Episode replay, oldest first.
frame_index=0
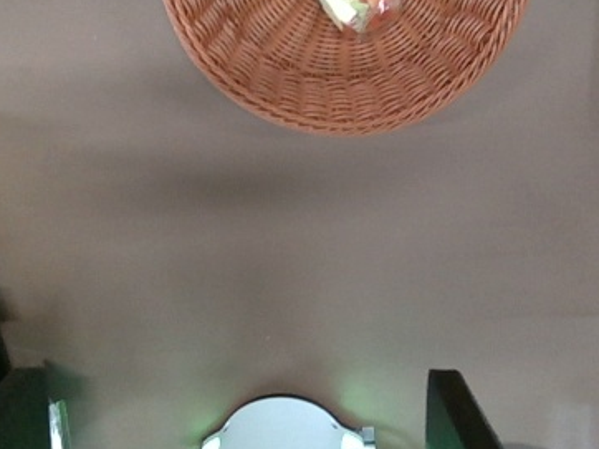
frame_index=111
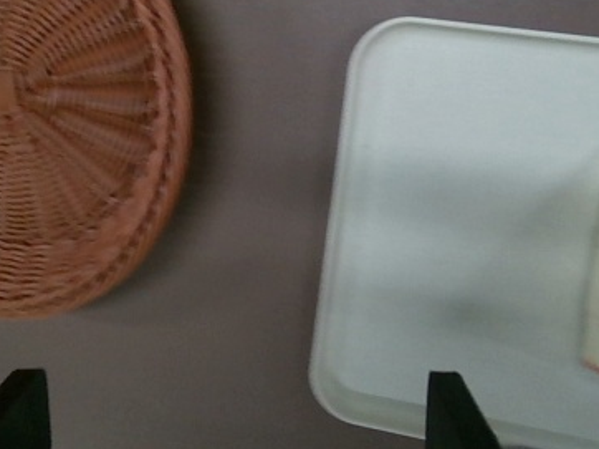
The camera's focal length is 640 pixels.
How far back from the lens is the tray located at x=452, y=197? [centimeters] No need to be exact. 40 cm
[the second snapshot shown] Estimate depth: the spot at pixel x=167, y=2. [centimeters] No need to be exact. 34 cm
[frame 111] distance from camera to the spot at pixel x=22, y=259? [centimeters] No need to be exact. 45 cm
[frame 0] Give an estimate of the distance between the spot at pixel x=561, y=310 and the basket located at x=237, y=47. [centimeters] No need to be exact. 43 cm
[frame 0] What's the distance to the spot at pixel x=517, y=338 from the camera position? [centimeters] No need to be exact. 70 cm
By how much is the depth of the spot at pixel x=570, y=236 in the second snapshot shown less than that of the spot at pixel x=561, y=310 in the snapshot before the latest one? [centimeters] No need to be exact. 30 cm
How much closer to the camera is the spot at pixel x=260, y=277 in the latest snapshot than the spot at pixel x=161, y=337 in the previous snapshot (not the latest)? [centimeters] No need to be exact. 28 cm
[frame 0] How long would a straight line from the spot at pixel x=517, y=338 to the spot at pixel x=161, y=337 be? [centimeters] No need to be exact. 38 cm
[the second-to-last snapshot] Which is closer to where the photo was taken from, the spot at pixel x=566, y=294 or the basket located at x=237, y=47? the basket located at x=237, y=47
